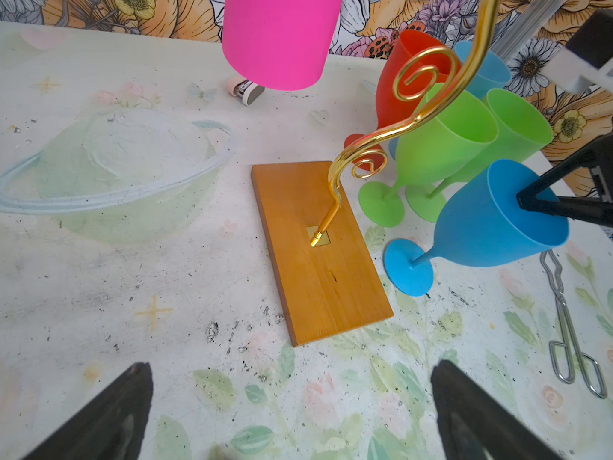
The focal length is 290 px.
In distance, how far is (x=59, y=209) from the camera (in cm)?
29.4

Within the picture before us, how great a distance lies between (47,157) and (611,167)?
20.83 inches

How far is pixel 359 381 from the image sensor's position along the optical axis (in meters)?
0.31

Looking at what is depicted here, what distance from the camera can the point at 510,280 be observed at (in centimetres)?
44.7

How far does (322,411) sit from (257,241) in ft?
0.59

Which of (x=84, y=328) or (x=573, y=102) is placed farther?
(x=573, y=102)

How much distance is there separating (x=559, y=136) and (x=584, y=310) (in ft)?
1.38

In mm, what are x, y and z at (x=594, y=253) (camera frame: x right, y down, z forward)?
(510, 38, 540)

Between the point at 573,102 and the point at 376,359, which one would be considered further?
the point at 573,102

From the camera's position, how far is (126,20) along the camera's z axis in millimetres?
445

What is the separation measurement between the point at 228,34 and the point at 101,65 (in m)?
0.32

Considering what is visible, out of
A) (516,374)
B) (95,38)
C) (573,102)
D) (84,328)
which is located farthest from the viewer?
(573,102)

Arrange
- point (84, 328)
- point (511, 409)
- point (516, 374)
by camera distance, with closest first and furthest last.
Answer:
point (84, 328) < point (511, 409) < point (516, 374)

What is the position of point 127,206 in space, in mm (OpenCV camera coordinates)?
(-204, -25, 317)

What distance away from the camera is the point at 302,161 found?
42.9 centimetres

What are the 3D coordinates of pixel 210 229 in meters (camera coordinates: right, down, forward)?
(-0.114, -0.001, 0.337)

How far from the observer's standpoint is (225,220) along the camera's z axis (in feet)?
1.14

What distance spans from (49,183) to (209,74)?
0.27 m

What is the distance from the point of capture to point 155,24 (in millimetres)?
463

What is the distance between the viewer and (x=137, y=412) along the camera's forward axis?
0.273 feet

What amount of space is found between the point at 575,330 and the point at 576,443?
0.15 meters

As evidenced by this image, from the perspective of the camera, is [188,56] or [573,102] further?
[573,102]

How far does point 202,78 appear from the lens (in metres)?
0.45
